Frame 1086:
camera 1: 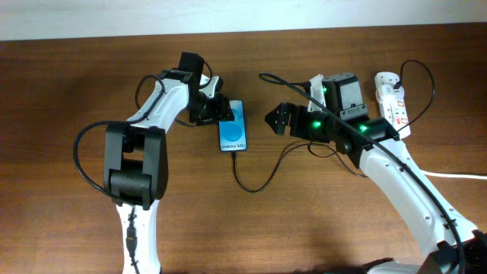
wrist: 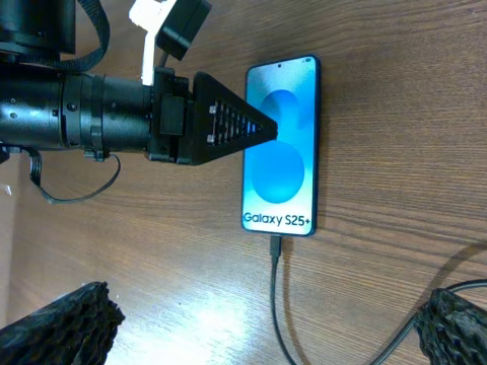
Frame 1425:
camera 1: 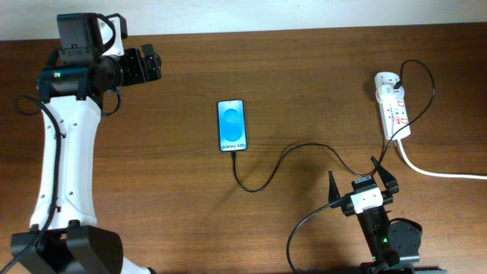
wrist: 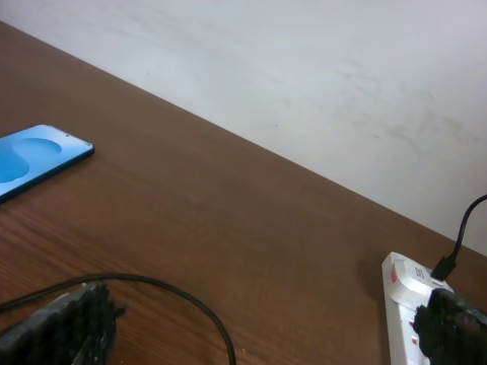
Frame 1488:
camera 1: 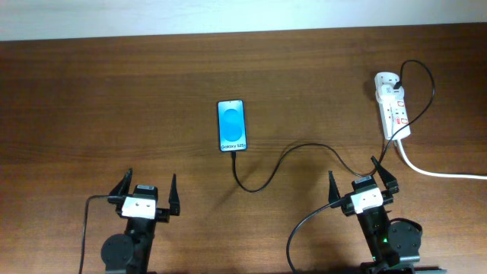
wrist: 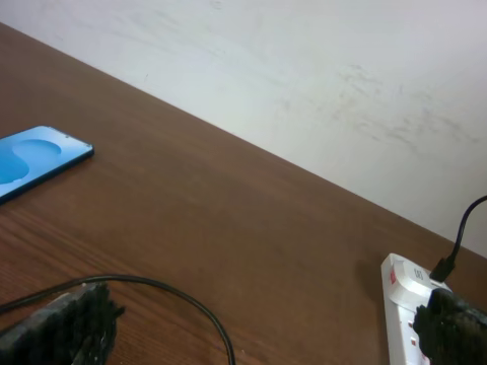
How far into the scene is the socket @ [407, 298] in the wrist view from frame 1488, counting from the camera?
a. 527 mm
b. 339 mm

b

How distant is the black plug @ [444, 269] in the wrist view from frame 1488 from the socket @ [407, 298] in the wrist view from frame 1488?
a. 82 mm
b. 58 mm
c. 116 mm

b

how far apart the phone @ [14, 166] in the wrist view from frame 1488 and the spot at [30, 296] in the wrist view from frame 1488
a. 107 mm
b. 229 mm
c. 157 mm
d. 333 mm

c

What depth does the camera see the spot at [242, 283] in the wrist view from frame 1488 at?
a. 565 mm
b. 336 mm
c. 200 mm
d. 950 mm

b

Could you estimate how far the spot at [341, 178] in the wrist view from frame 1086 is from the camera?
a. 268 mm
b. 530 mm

a

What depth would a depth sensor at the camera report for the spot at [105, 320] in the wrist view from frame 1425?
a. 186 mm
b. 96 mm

b

